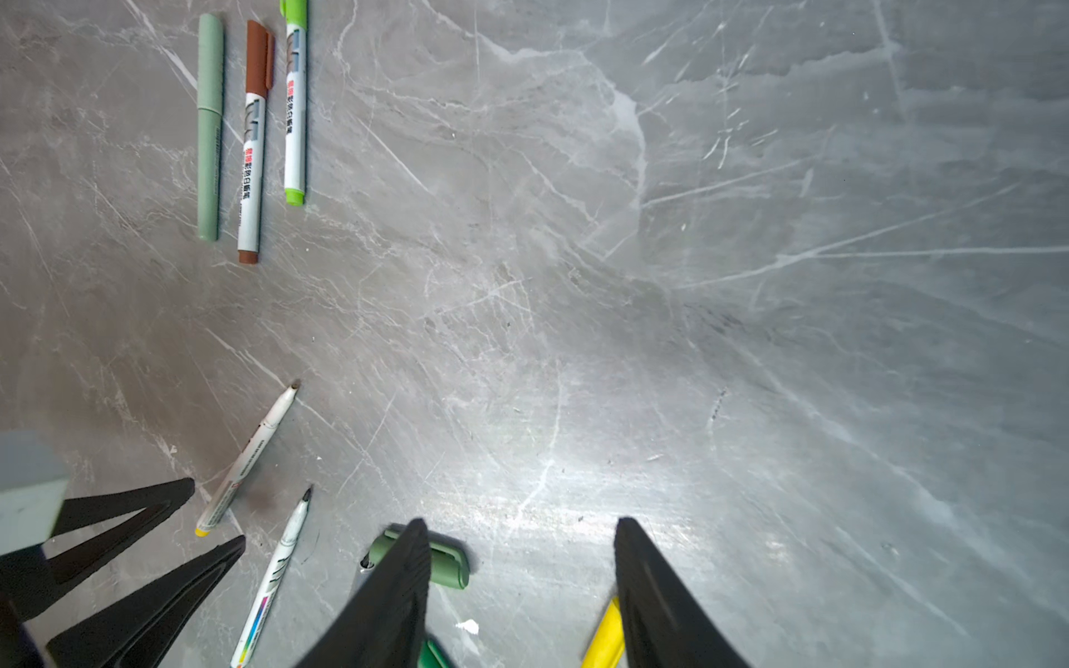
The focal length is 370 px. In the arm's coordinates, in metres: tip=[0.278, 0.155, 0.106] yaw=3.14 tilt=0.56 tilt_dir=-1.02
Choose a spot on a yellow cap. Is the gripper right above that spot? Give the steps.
Yellow cap: at (604, 636)
Going straight down, the gripper lands at: (584, 437)
Gap right in the image ≈ 0.011 m
Gap up in the image ≈ -0.085 m
Image right, in the arm's axes = (cos(yaw), sin(yaw)) = (cos(3.14), sin(3.14)) = (-1.000, 0.002)
Image up, in the arm's axes = (-sin(yaw), cos(yaw)) = (-0.002, -1.000)
Move = gap right * image right + gap up * image up = 0.011 * (-1.000, 0.002) + (-0.085) * (-0.002, -1.000) = (-0.011, 0.085) m
Target = tip + move = (0.278, 0.155) + (-0.011, 0.085) = (0.267, 0.240) m
Length of the move = sqrt((-0.011)^2 + 0.085^2) = 0.086 m
Lined up (within 0.02 m)? 0.086 >= 0.02, so no
